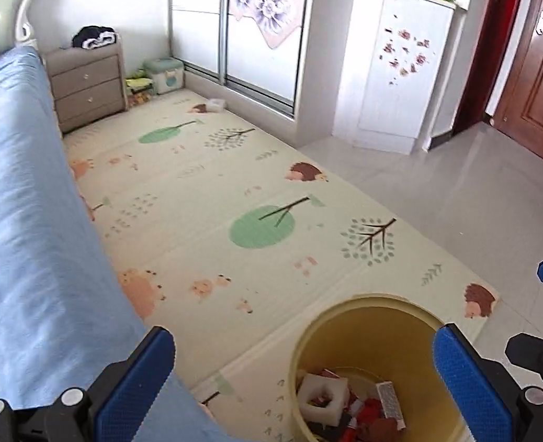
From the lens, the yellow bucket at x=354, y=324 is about 20.2 inches away.
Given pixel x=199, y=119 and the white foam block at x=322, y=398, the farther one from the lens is pixel x=199, y=119.
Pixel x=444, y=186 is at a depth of 48.1 inches.
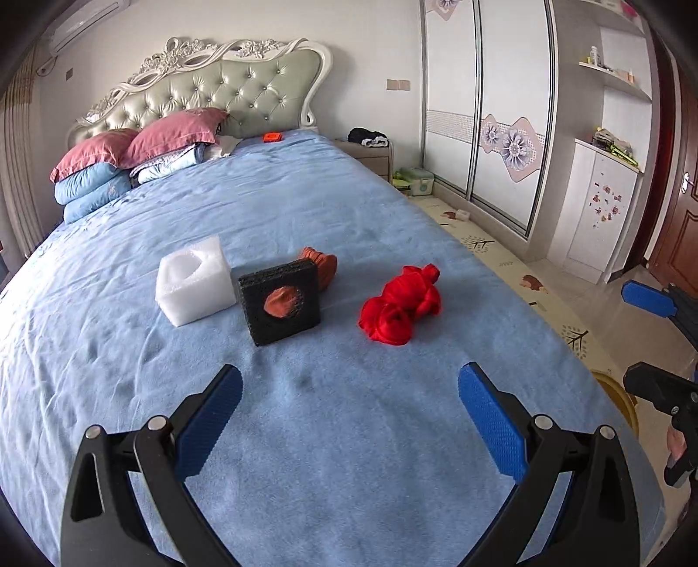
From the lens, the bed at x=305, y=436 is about 6.5 inches away.
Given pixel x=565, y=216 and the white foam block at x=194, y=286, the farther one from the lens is pixel x=565, y=216.
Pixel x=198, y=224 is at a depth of 18.4 inches.
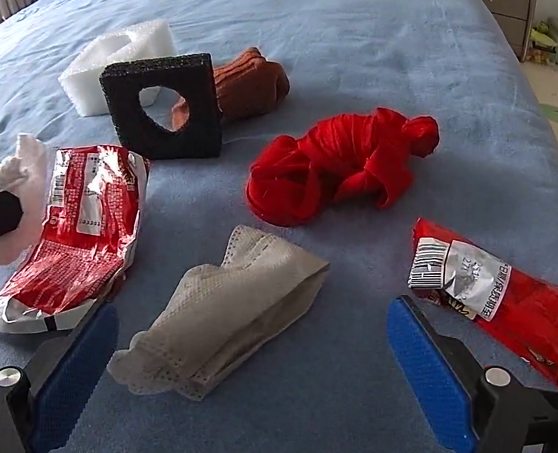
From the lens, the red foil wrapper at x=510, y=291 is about 4.7 inches away.
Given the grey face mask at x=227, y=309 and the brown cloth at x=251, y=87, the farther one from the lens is the brown cloth.
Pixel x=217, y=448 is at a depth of 4.5 inches.
